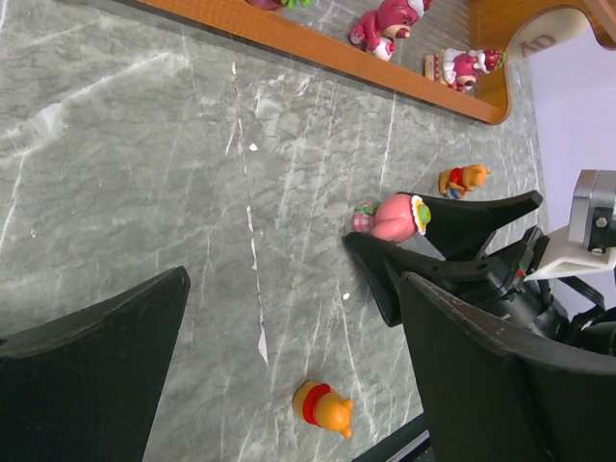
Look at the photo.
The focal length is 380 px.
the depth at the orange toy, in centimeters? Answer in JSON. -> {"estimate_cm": 25}
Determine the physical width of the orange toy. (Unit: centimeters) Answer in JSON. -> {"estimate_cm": 3}
